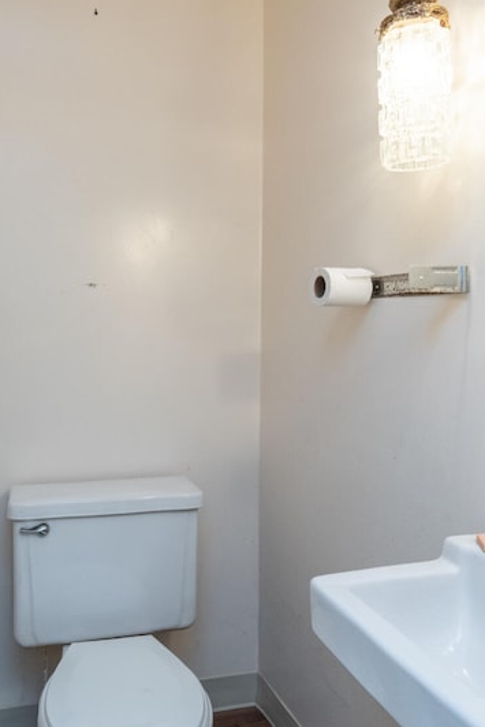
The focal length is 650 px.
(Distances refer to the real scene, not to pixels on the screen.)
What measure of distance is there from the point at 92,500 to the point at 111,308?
562mm

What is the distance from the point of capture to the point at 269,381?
200 centimetres

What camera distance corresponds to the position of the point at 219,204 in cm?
198

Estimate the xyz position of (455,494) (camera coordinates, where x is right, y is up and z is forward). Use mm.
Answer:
(386, -236, 1205)

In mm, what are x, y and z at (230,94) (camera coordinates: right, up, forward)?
(-40, 833, 1967)

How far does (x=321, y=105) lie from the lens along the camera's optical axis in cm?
163

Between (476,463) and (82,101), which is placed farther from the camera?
(82,101)

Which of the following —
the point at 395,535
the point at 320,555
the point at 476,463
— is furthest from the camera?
the point at 320,555

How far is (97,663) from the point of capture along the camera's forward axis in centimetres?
150

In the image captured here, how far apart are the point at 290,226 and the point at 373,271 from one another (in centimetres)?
47

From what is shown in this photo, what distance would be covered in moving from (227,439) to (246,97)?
1069mm

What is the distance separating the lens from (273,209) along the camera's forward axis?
1.94 m

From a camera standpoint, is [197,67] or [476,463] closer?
[476,463]

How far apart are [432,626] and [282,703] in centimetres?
112

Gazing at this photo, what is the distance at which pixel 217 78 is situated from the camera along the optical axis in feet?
6.40

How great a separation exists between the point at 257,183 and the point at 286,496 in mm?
961

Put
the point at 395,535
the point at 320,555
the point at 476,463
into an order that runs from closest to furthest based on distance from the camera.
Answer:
the point at 476,463 → the point at 395,535 → the point at 320,555

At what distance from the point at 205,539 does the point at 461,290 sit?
3.99 ft

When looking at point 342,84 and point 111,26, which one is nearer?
point 342,84

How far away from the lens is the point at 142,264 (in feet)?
6.25

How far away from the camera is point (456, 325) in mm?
1180

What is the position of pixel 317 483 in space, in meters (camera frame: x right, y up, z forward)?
(0.19, -0.31, 1.71)

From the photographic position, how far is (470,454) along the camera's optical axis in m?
1.16
